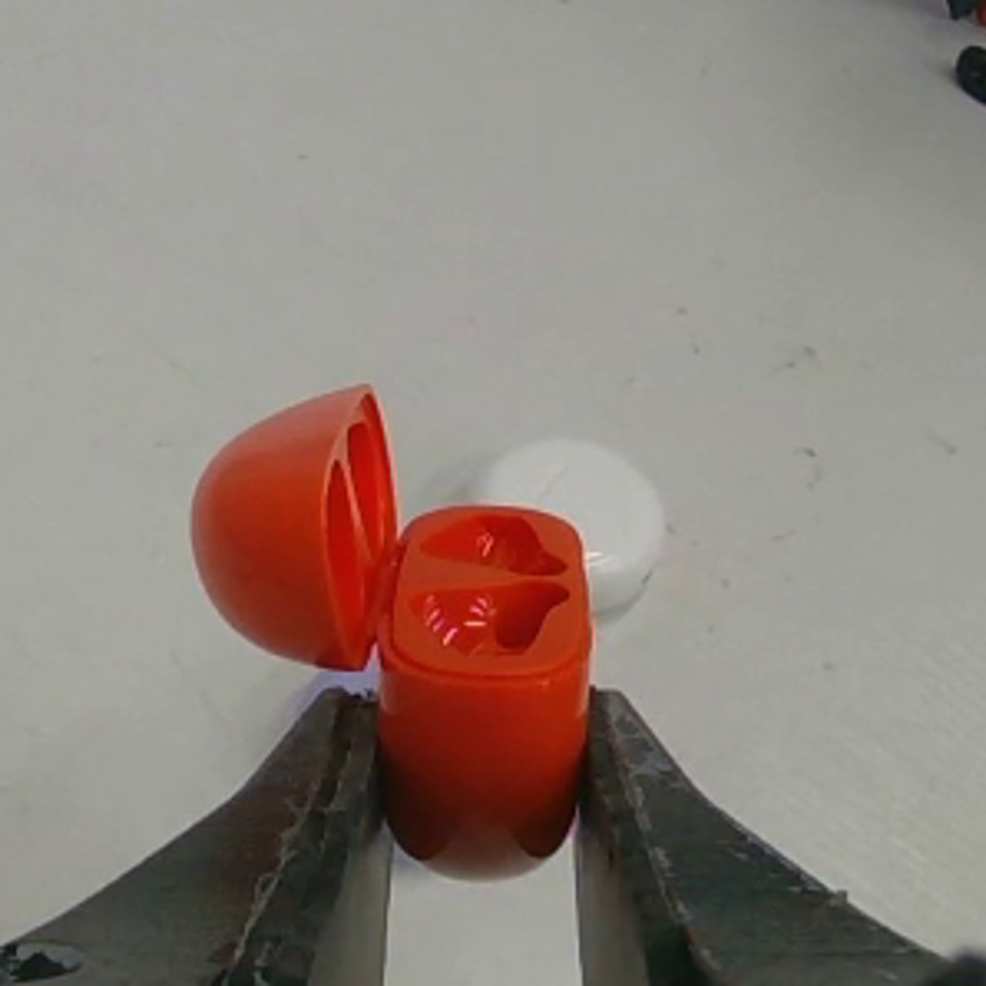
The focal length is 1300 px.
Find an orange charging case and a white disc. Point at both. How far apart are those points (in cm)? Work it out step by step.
Orange charging case: pixel (471, 610), depth ~ 12.7 cm
White disc: pixel (583, 484), depth ~ 31.9 cm
Gap in the image plane ~ 3.5 cm
Depth gap = 31.9 - 12.7 = 19.2 cm
Distance = sqrt(gap in the image plane**2 + depth gap**2) = sqrt(3.5**2 + 19.2**2) = 19.5 cm
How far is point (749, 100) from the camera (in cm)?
47.1
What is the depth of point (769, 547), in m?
0.335
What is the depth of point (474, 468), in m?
0.340
